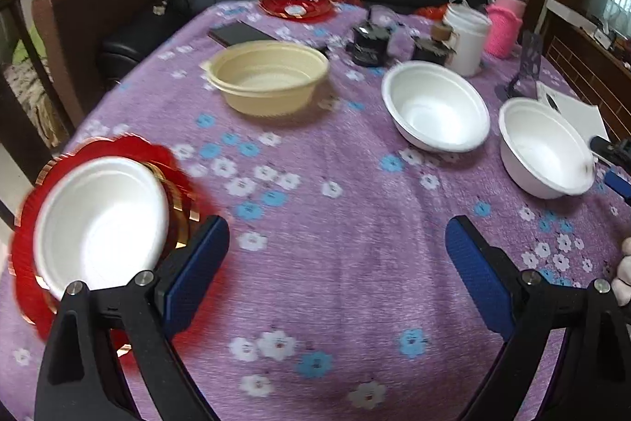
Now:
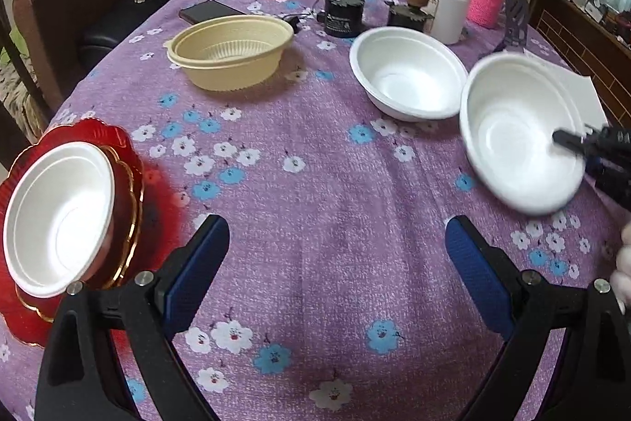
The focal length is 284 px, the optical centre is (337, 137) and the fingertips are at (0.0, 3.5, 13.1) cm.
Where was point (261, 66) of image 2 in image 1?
[298, 95]
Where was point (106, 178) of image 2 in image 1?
[152, 195]
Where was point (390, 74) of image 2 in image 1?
[415, 106]
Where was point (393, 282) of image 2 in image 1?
[421, 296]
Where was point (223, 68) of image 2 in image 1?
[265, 97]
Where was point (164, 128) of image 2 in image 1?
[203, 148]
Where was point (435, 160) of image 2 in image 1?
[456, 188]
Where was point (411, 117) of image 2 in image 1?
[436, 148]
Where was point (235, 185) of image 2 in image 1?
[277, 207]
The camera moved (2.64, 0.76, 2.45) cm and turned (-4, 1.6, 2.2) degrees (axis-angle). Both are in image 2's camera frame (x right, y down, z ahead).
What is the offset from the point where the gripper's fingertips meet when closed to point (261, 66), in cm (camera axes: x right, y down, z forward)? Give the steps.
In image 1: (298, 95)
Lens distortion: too large to triangulate
Depth by eye ≈ 27.6 cm
Right of the camera ≈ -7.8 cm
Down from the camera ≈ -7.3 cm
From the fingertips = (right, down, depth) - fingertips = (-7.8, -7.3, 27.6) - (0.0, 3.5, 13.1) = (-7.8, -10.8, 14.5) cm
If I closed now, would that point be between the fingertips? no
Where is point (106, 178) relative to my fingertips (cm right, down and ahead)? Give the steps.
In image 1: (152, 195)
Lens distortion: too large to triangulate
Depth by eye ≈ 14.9 cm
Right of the camera ≈ -16.4 cm
Down from the camera ≈ 2.9 cm
From the fingertips = (right, down, depth) - fingertips = (-16.4, 2.9, 14.9) - (0.0, 3.5, 13.1) = (-16.4, -0.6, 1.8) cm
If I closed now, would that point be between the fingertips? no
